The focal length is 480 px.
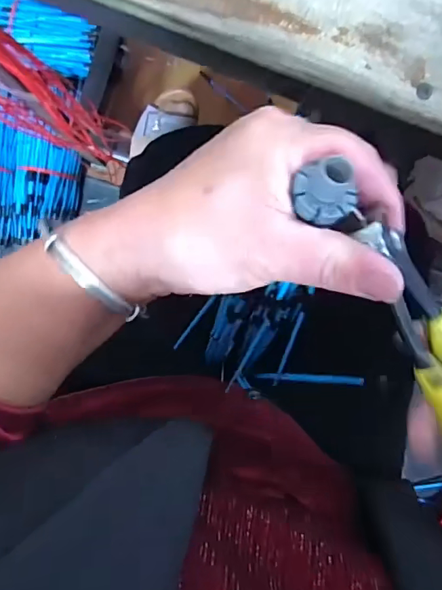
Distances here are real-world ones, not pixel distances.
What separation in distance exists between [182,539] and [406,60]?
9.85 inches

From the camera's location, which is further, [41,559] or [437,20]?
[437,20]

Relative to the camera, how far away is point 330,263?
0.573ft

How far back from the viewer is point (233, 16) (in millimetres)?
250

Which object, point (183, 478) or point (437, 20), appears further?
point (437, 20)

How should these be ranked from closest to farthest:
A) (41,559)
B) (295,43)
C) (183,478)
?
1. (41,559)
2. (183,478)
3. (295,43)

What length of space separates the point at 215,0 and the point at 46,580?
0.259 m

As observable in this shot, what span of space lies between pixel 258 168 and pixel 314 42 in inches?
4.57

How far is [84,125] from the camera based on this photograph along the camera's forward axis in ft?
2.213

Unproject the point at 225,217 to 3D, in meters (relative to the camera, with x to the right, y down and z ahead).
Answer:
(0.002, -0.028, 0.177)

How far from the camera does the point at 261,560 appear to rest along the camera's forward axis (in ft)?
0.591

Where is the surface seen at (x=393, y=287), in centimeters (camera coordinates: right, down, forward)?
(6.0, -0.2, 16.7)

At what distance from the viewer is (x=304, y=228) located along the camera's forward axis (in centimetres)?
17.9

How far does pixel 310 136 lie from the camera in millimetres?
179

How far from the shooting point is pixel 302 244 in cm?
17.5

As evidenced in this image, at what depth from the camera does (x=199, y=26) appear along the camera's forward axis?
253 millimetres

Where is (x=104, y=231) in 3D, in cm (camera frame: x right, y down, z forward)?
(-4.5, -2.4, 19.0)

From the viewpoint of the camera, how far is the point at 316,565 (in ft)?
0.595

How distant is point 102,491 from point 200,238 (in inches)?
3.69

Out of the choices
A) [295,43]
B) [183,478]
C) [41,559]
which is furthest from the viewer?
[295,43]

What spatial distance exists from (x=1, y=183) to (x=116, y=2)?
782 mm

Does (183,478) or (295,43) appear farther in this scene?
(295,43)

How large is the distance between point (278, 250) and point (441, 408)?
0.088 metres
